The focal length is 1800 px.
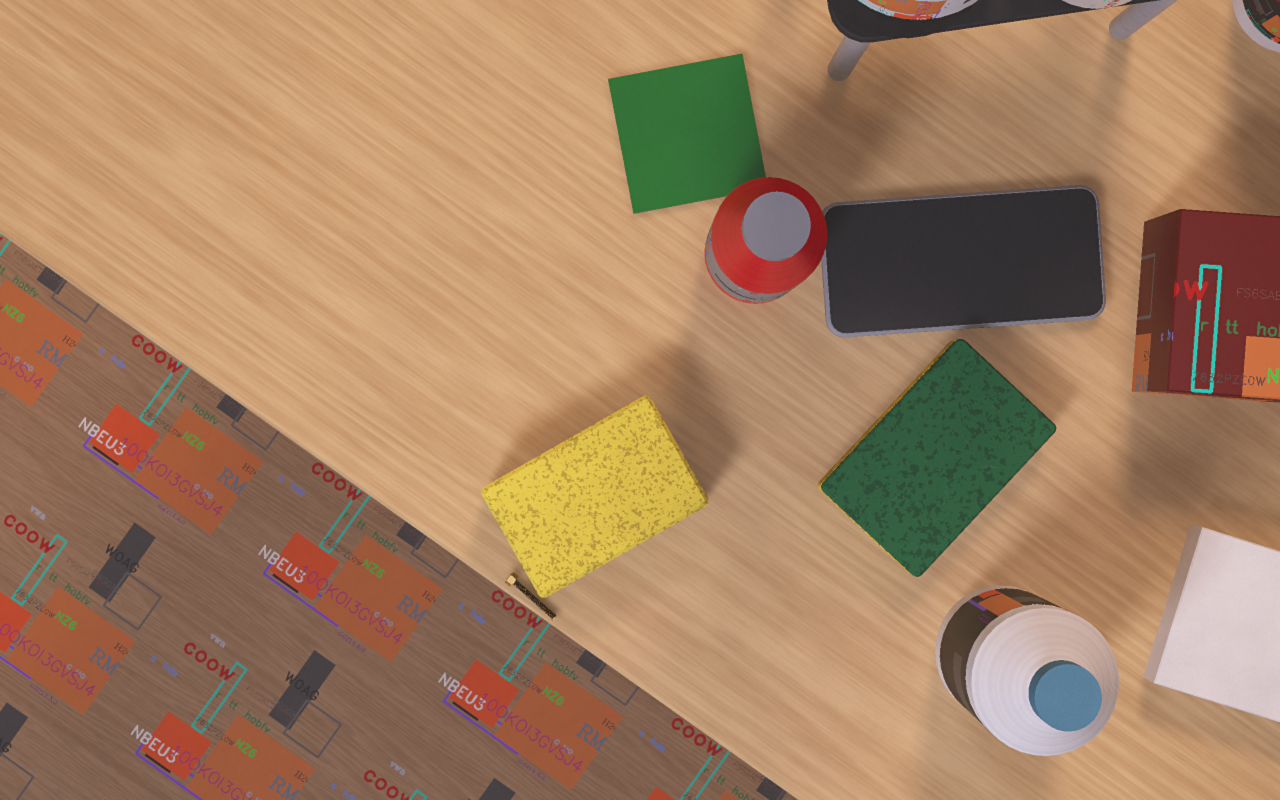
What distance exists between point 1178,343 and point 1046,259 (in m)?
0.090

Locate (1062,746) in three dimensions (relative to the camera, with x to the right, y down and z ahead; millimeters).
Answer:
(197, 162, 839)

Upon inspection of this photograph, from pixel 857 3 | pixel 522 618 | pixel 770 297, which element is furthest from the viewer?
pixel 522 618

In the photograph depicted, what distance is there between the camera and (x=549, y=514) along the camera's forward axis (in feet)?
2.991

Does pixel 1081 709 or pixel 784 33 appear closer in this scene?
pixel 1081 709

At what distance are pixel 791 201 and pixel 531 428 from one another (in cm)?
21.9

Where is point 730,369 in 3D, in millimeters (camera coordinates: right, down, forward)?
(48, -16, 950)

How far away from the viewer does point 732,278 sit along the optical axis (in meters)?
0.847

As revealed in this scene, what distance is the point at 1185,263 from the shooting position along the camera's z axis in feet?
2.902

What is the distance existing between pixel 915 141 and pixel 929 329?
0.100 metres

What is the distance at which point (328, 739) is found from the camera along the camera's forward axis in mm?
1676

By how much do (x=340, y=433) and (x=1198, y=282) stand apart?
1.456 ft

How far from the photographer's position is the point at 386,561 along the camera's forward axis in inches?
65.98

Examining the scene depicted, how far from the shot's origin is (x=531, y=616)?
5.498 ft

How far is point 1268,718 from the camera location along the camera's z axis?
92.9 centimetres

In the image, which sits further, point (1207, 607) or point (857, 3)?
point (1207, 607)

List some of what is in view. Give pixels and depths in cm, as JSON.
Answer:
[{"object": "bottle", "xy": [765, 240], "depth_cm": 80.2}, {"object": "bolt", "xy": [524, 590], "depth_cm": 94.5}]

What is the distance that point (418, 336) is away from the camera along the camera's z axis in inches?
37.39
